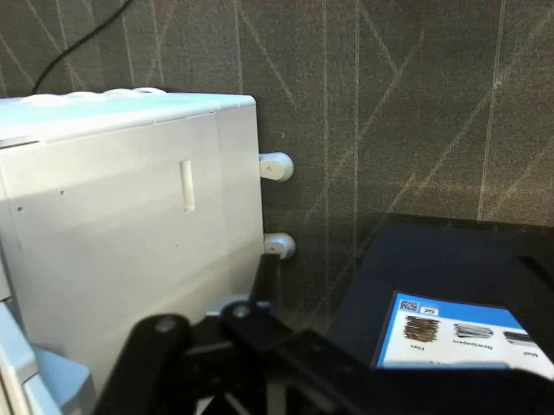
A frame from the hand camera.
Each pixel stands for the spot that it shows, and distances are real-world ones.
Between point x=187, y=28 and point x=149, y=199, the distance is 58.7 centimetres.
Point x=310, y=123 sits 105.7 centimetres from the camera.
Comparing point x=149, y=199 and point x=203, y=386, the more distant object is point x=149, y=199.
Along the camera's viewing axis, point x=167, y=118 is 75.6 centimetres out.
